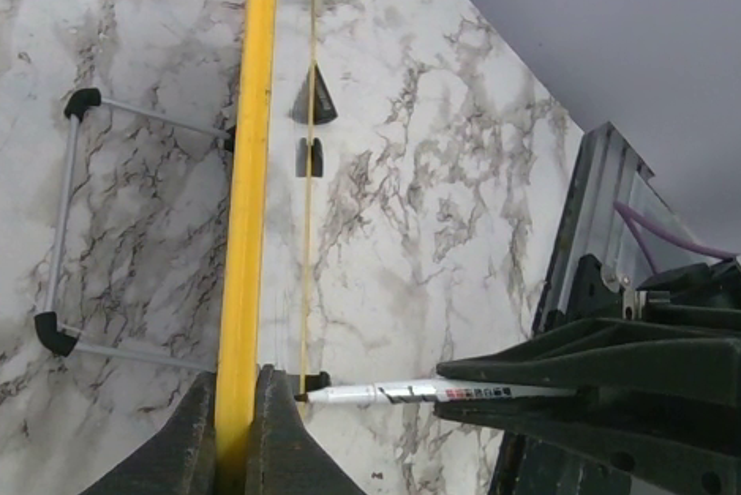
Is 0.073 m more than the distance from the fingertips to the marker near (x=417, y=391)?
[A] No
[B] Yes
A
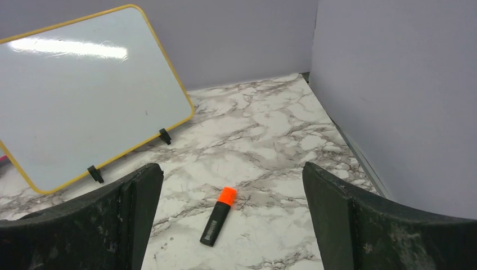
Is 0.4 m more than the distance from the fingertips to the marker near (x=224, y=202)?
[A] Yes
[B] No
A
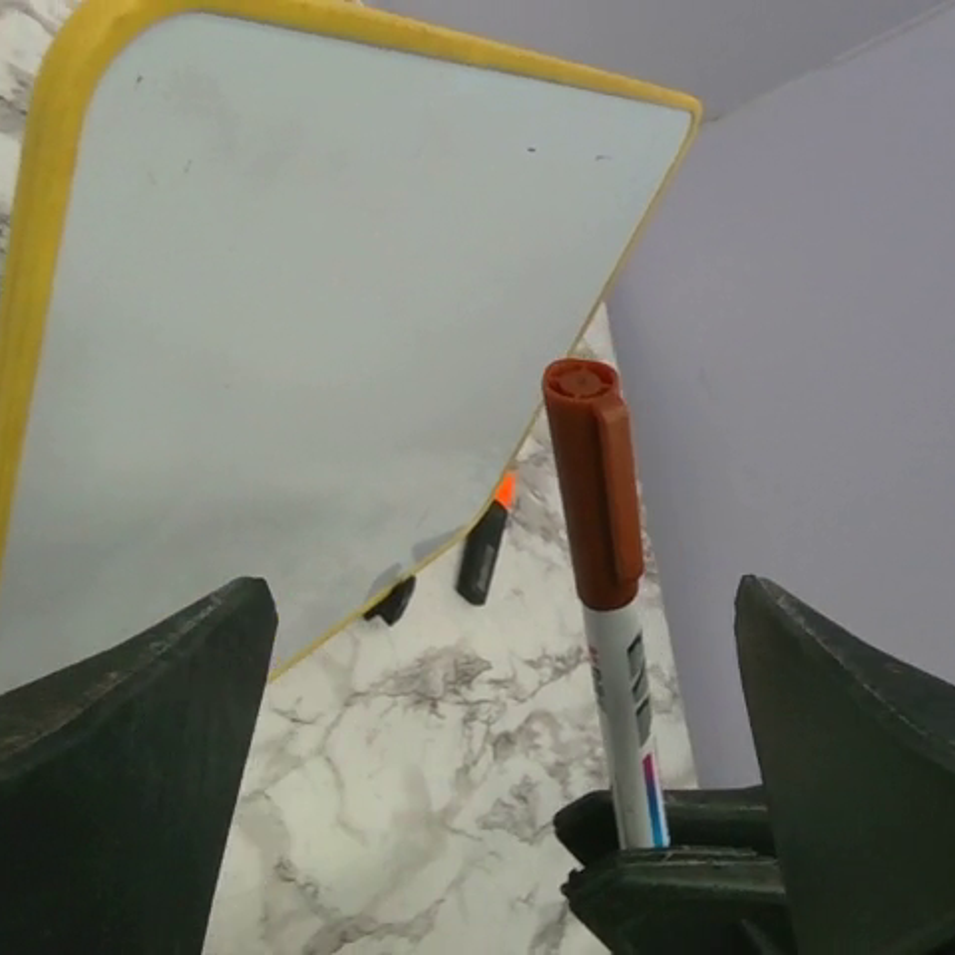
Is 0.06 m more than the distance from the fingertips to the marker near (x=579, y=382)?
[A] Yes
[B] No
A
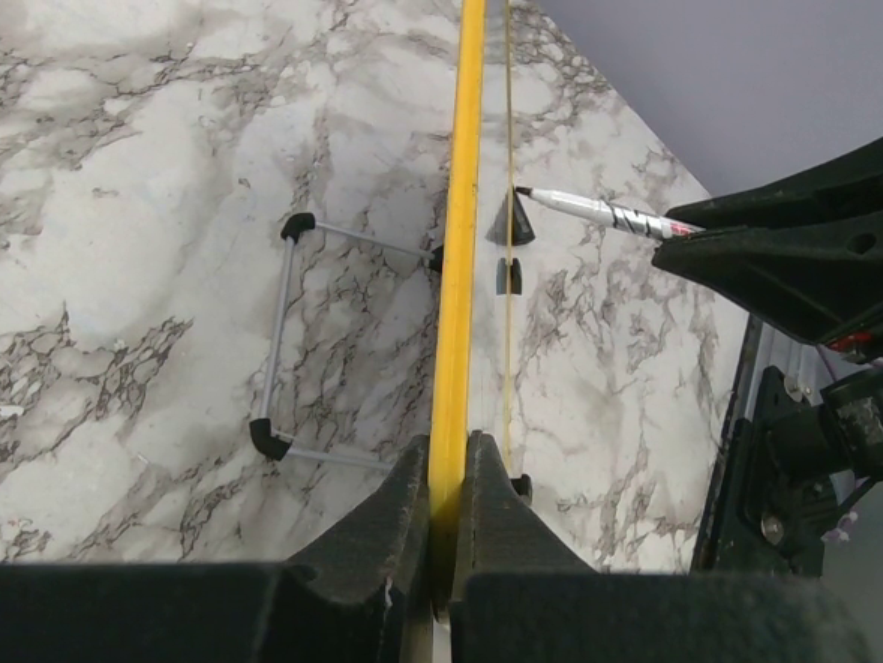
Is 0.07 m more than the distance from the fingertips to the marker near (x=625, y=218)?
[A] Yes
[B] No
B
